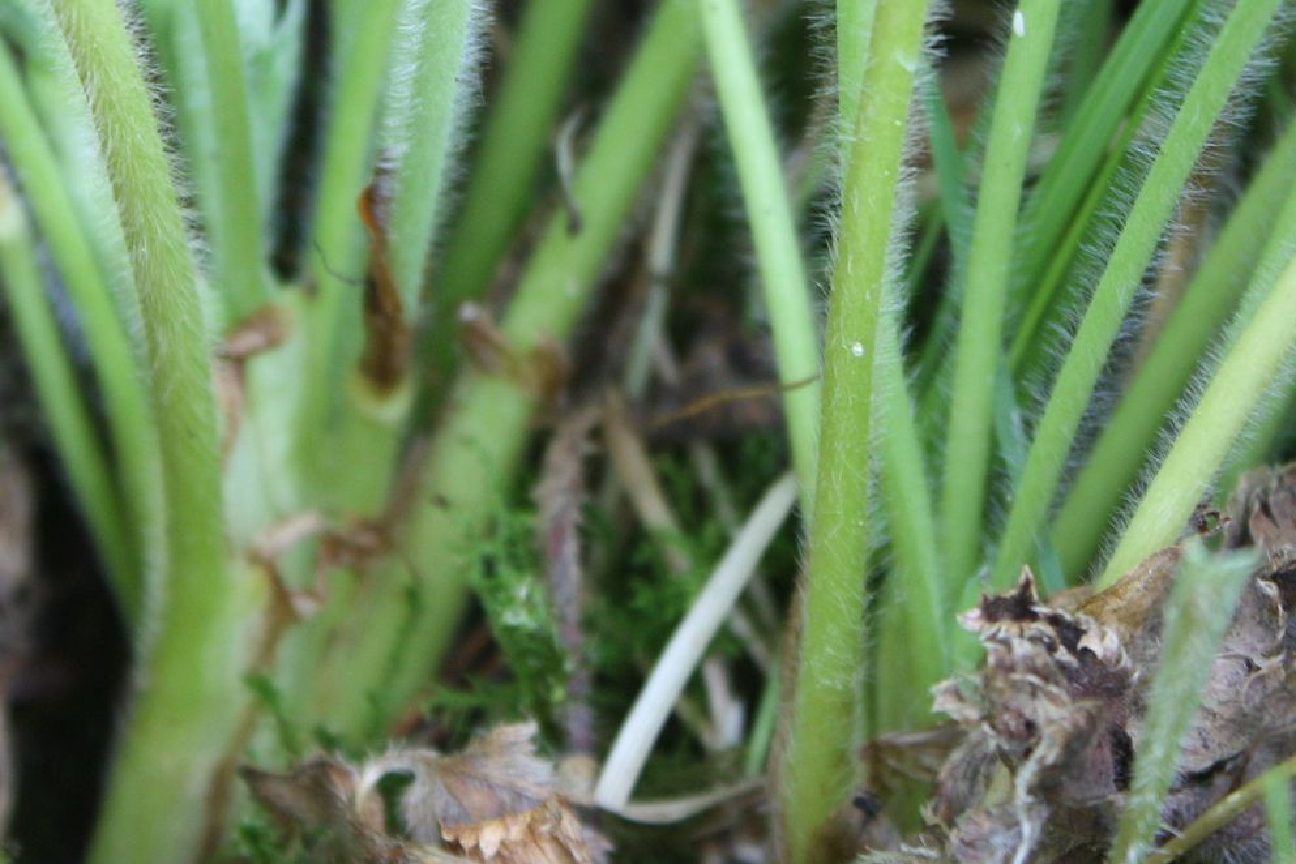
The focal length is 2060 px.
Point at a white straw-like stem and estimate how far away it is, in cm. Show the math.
Location: (691, 646)
Edges: (599, 804), (788, 474)
Size in pixels = sqrt((788 - 599)^2 + (804 - 474)^2) = 380 px
True size: about 3.3 cm
Depth = focal length * true size / size in pixels = 2060 * 3.3 / 380 = 17.9 cm
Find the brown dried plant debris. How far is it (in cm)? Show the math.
Location: (448, 824)
Edges: (256, 798), (606, 843)
Size in pixels = sqrt((606 - 256)^2 + (843 - 798)^2) = 353 px
True size: about 2.8 cm
Depth = focal length * true size / size in pixels = 2060 * 2.8 / 353 = 16.3 cm
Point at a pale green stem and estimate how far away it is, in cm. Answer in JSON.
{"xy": [1177, 350], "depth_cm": 16.0}
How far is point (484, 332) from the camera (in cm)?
18.8
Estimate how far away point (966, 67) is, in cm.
21.5
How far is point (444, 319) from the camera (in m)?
0.198
